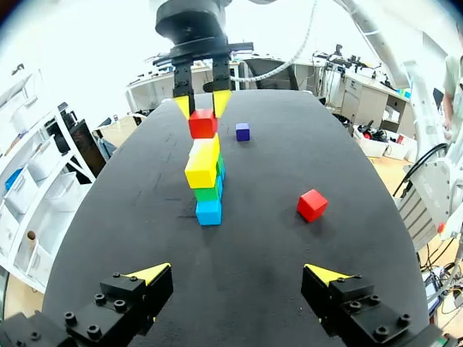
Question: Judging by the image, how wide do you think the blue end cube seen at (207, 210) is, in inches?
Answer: 1.4 inches

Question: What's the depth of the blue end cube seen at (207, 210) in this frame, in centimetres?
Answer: 23.7 centimetres

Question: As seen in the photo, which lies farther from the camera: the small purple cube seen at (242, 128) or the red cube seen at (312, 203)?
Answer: the small purple cube

